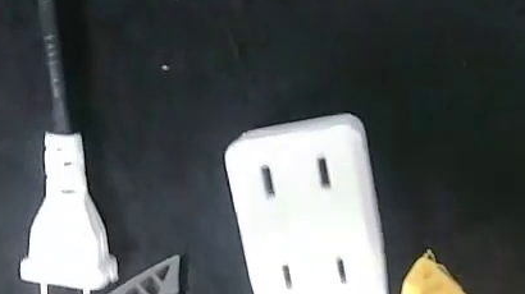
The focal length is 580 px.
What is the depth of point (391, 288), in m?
0.150
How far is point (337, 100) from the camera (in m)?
0.144
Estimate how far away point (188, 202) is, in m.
0.160
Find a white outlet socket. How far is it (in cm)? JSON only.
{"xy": [313, 229], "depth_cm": 13.3}
